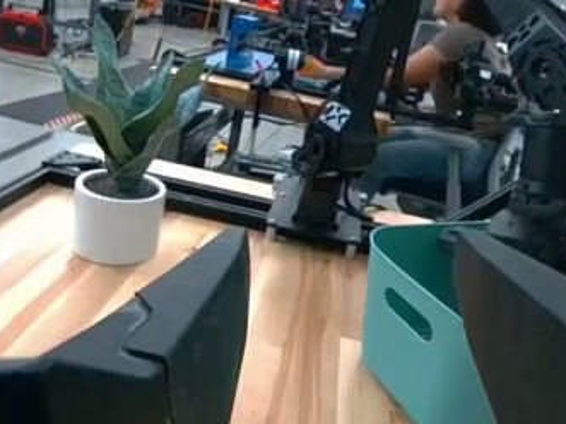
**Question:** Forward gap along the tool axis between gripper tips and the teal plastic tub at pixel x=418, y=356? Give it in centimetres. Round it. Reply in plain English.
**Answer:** Something like 26 centimetres.

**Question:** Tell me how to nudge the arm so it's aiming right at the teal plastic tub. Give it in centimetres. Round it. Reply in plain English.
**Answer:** It needs 7 centimetres right and 24 centimetres down.

